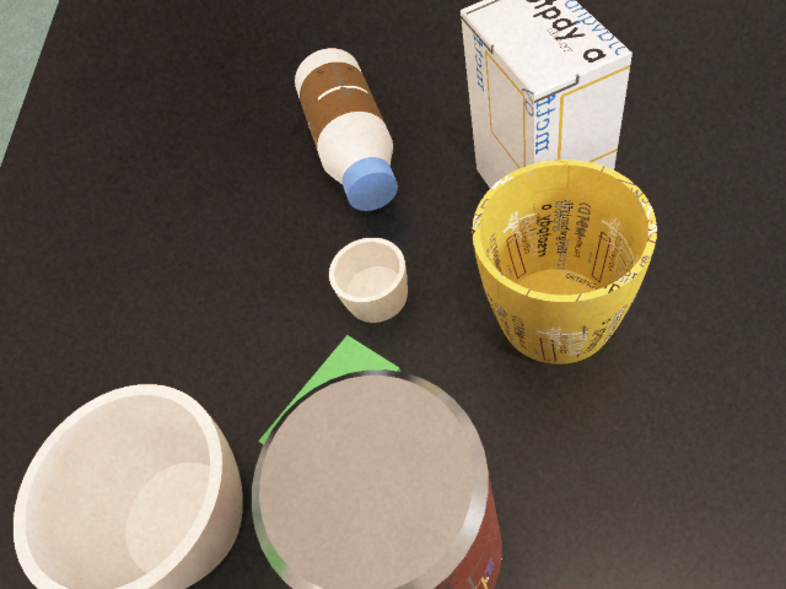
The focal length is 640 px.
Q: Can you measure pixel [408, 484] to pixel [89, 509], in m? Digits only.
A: 0.181
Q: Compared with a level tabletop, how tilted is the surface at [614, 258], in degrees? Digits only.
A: 82
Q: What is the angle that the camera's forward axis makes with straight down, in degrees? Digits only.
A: 34
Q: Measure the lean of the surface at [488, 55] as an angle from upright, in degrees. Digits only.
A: 0
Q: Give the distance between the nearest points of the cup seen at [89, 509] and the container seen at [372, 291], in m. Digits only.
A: 0.089
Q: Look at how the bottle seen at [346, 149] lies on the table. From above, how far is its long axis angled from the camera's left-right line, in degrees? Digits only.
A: 73
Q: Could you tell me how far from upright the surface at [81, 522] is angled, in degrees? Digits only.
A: 15
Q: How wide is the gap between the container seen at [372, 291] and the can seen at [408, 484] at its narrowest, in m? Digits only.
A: 0.079
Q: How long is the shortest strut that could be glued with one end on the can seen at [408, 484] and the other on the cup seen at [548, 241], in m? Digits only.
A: 0.061
